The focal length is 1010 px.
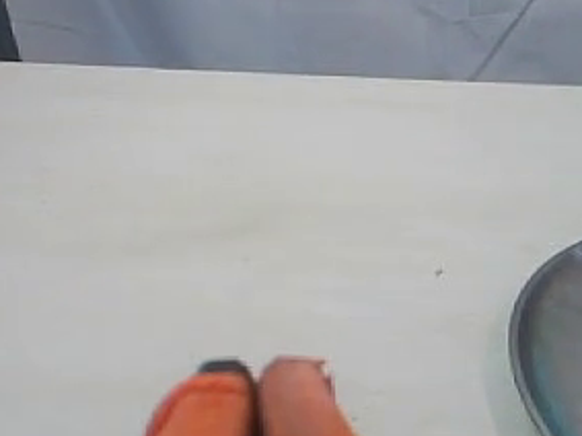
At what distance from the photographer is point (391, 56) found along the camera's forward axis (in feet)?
2.856

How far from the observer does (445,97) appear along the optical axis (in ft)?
2.270

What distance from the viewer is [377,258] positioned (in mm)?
515

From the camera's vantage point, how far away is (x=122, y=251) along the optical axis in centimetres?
50.9

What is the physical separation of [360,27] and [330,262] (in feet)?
1.296

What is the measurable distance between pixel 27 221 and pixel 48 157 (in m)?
0.073

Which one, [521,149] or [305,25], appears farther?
[305,25]

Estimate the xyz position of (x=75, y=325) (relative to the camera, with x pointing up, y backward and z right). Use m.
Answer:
(-0.049, -0.456, -0.097)

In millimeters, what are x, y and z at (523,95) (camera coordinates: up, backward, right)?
(84, -700, 159)

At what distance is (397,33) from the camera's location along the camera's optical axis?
2.819ft

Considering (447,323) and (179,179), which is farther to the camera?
(179,179)

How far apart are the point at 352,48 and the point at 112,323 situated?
1.543ft

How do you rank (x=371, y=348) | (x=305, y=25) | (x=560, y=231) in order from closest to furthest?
(x=371, y=348) → (x=560, y=231) → (x=305, y=25)

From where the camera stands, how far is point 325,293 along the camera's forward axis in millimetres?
487

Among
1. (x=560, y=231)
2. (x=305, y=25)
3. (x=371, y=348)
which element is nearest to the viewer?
(x=371, y=348)

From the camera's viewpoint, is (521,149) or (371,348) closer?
(371,348)

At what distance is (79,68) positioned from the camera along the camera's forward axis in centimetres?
71.5

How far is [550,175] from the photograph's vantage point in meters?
0.599

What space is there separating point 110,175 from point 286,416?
490 mm

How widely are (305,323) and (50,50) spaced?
55.3cm

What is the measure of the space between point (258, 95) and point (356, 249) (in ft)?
0.655

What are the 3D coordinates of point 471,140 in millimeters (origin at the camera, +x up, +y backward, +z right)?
(48, -636, 113)

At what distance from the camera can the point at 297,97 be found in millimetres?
683
